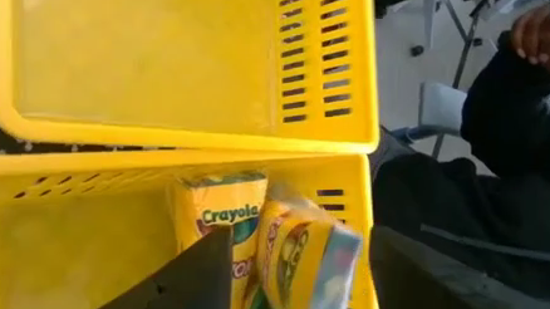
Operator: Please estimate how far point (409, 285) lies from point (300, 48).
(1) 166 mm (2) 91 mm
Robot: (1) 166 mm
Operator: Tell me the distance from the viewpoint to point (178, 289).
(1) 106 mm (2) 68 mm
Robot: (2) 68 mm
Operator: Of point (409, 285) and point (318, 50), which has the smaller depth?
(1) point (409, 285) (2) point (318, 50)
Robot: (1) point (409, 285)
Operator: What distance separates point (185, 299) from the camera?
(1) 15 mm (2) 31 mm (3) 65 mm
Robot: (3) 65 mm
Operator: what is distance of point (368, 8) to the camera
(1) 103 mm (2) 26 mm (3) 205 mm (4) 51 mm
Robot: (3) 205 mm
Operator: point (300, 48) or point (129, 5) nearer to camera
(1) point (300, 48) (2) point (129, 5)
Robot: (2) point (129, 5)
